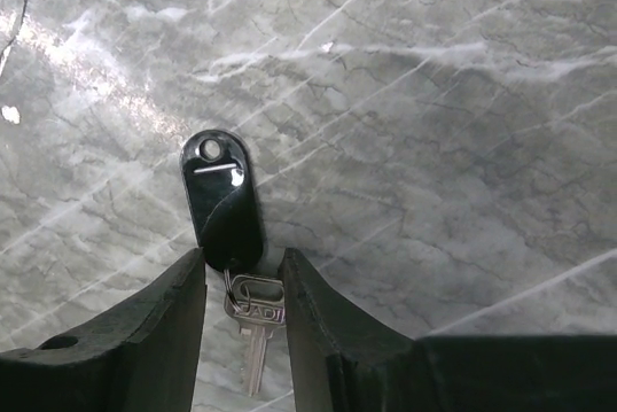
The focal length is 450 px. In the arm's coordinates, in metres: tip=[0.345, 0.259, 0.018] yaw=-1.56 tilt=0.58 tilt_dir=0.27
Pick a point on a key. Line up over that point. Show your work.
Key: at (256, 308)
Spot straight below the gripper: (242, 257)
Gap right in the image: about 0.004 m
Gap up in the image: about -0.020 m
Image right, in the arm's axes = (cos(yaw), sin(yaw)) = (cos(-1.56), sin(-1.56)) = (0.011, -1.000)
Image up, in the arm's axes = (-sin(yaw), cos(yaw)) = (1.000, 0.011)
Move = gap right * image right + gap up * image up = 0.004 * (0.011, -1.000) + (-0.020) * (1.000, 0.011) = (-0.020, -0.004) m
Target = tip + move = (0.345, 0.259) + (-0.020, -0.004) = (0.325, 0.255) m
Distance to move = sqrt((-0.020)^2 + (-0.004)^2) = 0.02040 m
Lined up before moving (within 0.02 m)? 0.02040 >= 0.02, so no
